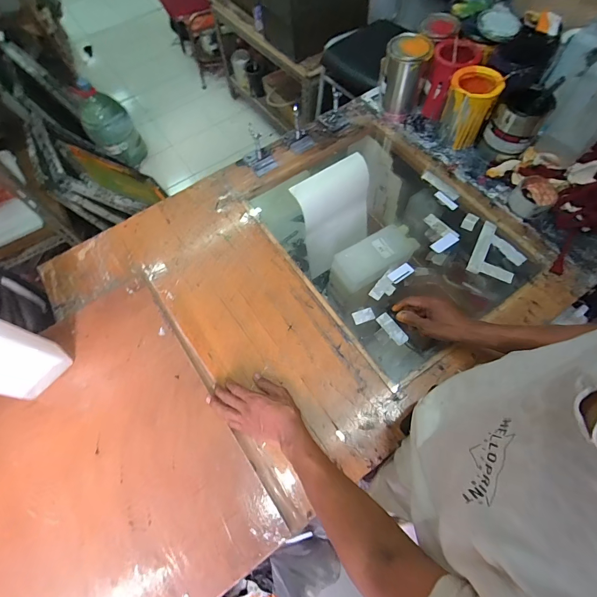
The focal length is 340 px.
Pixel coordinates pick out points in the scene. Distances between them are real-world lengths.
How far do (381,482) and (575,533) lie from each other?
413 mm

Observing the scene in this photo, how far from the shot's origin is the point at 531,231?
74.0 centimetres

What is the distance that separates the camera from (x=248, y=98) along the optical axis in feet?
5.959

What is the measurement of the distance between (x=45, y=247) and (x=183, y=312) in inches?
34.70

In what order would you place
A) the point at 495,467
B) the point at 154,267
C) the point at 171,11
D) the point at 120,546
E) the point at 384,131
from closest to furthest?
1. the point at 495,467
2. the point at 120,546
3. the point at 154,267
4. the point at 384,131
5. the point at 171,11

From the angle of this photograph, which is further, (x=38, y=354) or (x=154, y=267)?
(x=154, y=267)

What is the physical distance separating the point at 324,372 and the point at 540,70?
90.3 centimetres

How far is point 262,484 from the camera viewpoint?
0.551 m

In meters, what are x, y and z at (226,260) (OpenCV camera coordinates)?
(-0.157, -0.083, 0.753)

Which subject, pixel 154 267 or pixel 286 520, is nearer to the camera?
pixel 286 520

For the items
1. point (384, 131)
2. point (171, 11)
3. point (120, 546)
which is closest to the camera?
point (120, 546)

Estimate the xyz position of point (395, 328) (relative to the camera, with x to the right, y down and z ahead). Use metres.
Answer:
(0.188, 0.058, 0.666)

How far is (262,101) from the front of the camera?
1754 mm

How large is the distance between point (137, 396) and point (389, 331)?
483 millimetres

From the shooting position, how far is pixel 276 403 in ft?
1.889

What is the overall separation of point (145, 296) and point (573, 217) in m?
0.920

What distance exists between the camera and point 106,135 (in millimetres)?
1598

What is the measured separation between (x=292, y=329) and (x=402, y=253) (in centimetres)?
35.4

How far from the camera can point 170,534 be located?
52.7 cm

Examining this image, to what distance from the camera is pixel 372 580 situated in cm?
34.8

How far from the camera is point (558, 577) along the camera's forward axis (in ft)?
0.592

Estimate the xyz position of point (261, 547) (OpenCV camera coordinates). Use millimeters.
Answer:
(-55, 371, 512)

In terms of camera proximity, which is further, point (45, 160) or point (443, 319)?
point (45, 160)
